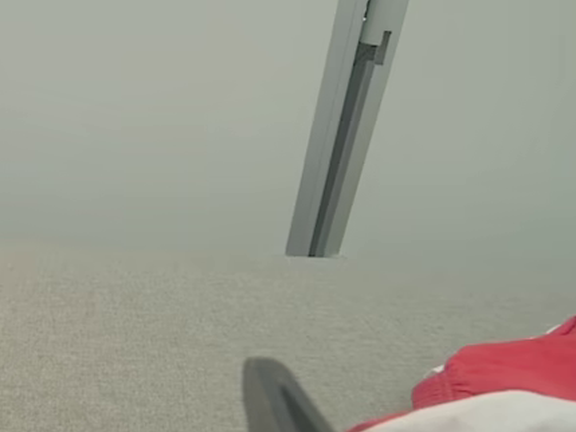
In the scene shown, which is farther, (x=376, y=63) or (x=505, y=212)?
(x=505, y=212)

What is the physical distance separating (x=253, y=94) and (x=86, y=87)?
188 millimetres

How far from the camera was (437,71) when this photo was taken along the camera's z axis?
832 mm

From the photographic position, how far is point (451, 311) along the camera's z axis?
1.495ft

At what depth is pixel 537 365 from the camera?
12.89 inches

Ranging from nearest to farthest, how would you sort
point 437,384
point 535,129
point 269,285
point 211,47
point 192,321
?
point 437,384 < point 192,321 < point 269,285 < point 211,47 < point 535,129

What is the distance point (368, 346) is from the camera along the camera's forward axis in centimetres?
38.5

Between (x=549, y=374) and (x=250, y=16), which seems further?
(x=250, y=16)

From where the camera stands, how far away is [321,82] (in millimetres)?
805

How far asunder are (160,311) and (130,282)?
0.154 ft

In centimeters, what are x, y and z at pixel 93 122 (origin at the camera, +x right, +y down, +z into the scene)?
(-22.1, -10.9, 75.6)

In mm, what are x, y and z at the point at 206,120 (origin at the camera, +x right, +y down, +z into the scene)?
(-95, -110, 787)

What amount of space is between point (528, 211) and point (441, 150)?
5.77 inches

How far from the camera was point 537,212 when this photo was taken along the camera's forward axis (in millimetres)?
924

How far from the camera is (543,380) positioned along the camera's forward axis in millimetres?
309

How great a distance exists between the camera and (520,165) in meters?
0.895

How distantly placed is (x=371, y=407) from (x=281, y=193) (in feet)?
1.741

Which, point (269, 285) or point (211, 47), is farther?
point (211, 47)

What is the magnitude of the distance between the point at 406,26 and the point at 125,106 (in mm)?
317

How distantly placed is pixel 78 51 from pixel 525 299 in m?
0.510

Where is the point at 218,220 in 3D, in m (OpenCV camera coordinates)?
(-0.086, 0.006, 0.833)

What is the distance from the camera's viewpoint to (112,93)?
0.750 m

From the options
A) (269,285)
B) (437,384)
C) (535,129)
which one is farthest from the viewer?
(535,129)
